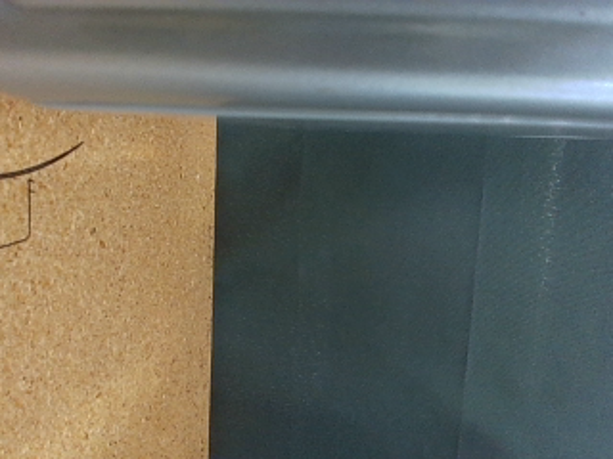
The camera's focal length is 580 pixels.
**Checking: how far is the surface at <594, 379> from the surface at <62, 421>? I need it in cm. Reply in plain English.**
The surface at <62, 421> lies at a distance from the surface at <594, 379> of about 34.4cm.

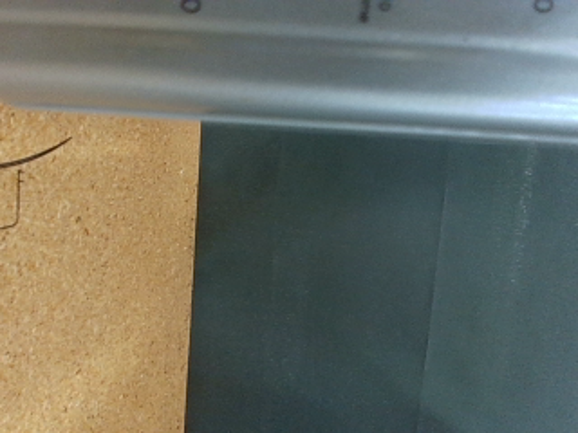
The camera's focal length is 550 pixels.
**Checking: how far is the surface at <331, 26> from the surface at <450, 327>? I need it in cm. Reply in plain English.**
The surface at <450, 327> lies at a distance from the surface at <331, 26> of about 38.3cm.

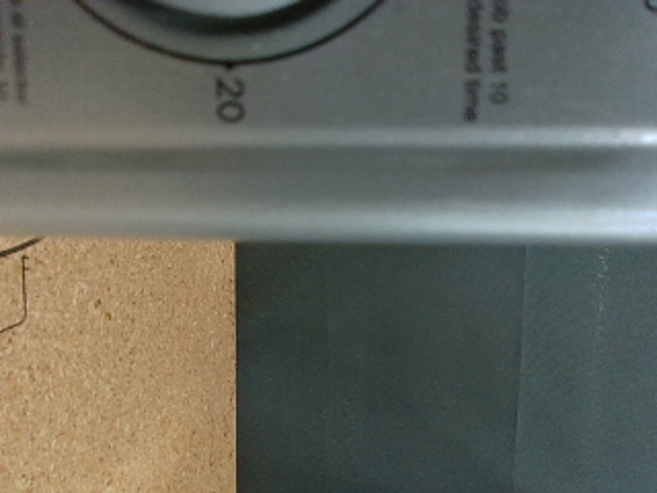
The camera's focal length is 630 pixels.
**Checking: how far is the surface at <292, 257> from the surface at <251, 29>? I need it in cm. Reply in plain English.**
The surface at <251, 29> lies at a distance from the surface at <292, 257> of about 37.0cm.

